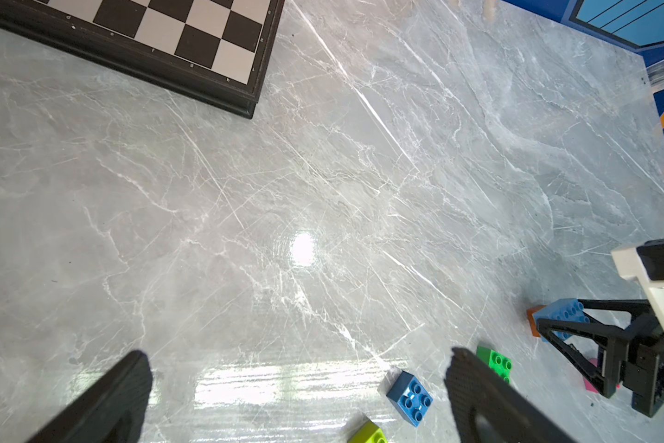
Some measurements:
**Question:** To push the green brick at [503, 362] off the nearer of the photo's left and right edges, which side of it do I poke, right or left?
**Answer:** left

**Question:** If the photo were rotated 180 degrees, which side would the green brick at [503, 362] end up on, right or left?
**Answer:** left

